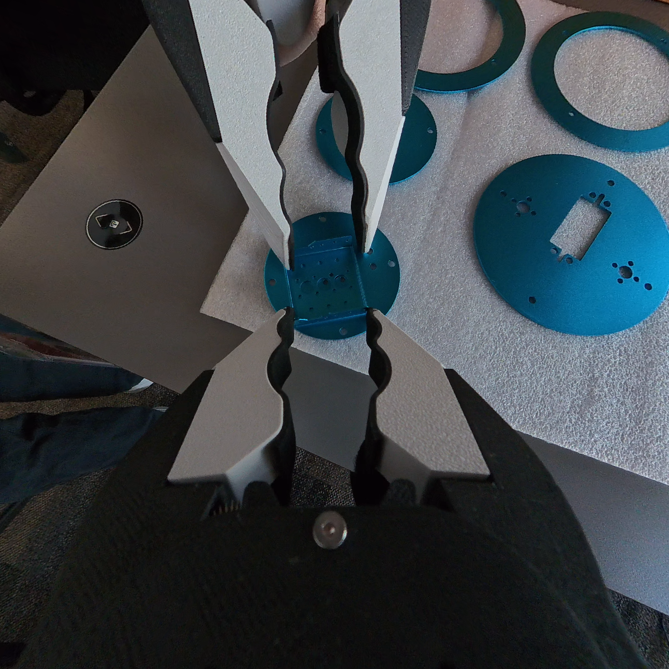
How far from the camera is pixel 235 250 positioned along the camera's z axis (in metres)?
0.169

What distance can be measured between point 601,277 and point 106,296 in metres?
0.295

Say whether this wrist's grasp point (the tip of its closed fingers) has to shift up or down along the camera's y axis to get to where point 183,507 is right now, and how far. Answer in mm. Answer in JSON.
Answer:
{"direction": "down", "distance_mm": 48}

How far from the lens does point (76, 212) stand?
0.584 ft

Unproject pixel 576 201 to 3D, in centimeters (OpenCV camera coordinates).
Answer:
(15.3, -8.4, 17.7)

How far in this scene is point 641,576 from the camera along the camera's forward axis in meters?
0.140

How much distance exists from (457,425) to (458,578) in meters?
0.036

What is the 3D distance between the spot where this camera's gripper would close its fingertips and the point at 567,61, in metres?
0.253

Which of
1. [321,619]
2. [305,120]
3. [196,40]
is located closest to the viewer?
[321,619]

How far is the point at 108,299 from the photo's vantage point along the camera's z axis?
0.167 metres

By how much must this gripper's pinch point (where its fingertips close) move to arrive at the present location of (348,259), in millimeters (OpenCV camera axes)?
(10, -31, 12)

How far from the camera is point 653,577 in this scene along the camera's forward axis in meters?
0.140

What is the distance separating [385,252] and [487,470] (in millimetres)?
132

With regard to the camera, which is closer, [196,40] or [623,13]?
[196,40]

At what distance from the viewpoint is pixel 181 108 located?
19.4cm

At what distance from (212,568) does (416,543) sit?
0.034m

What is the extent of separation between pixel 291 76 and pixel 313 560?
271 mm

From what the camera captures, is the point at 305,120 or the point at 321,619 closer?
the point at 321,619

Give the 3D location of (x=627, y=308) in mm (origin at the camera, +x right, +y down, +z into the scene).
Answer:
(171, -15, 163)

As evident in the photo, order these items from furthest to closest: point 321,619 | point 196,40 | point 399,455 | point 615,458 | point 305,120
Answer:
point 305,120 > point 615,458 > point 196,40 > point 399,455 > point 321,619

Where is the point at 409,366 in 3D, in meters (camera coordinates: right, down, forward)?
(0.025, 0.011, 0.094)

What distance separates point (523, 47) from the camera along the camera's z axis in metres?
0.198

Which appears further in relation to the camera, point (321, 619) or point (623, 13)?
point (623, 13)

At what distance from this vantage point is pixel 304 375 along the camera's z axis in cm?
15.9

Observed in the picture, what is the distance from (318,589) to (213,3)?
15.7 centimetres

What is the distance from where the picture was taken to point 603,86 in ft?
0.645

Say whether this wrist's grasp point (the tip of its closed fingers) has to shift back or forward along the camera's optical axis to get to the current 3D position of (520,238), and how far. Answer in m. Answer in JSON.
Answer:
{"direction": "forward", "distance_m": 0.019}
